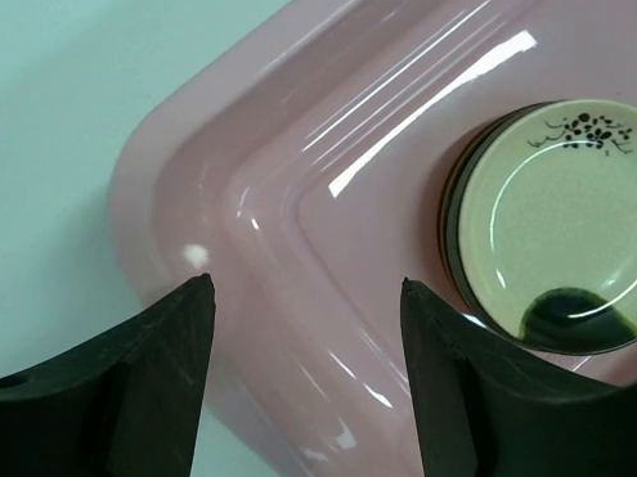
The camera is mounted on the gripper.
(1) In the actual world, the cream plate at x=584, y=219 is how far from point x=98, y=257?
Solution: 29.7 centimetres
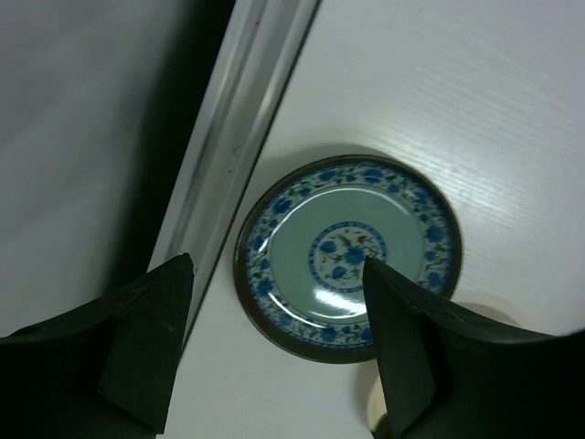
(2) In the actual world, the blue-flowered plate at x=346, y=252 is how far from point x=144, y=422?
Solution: 16.8 centimetres
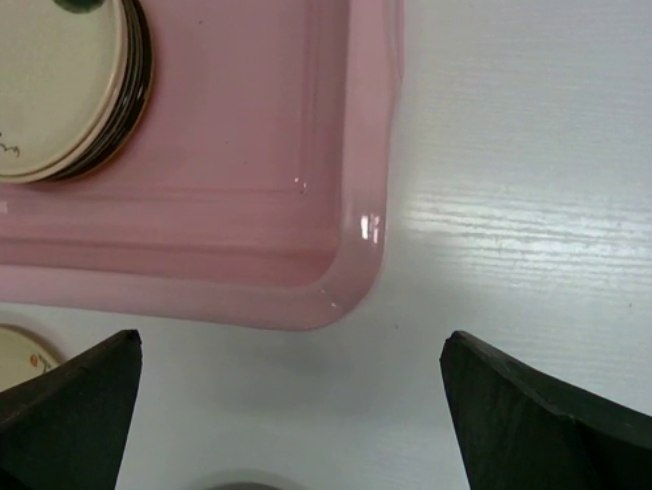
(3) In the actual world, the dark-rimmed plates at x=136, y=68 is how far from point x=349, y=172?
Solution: 20.2 centimetres
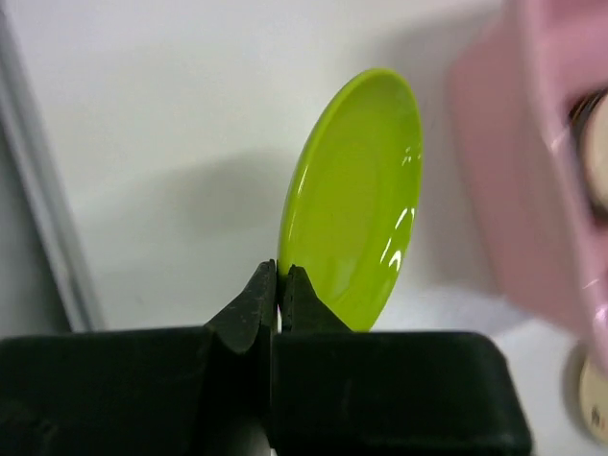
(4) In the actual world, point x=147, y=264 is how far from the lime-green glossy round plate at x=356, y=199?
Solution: 22.3 centimetres
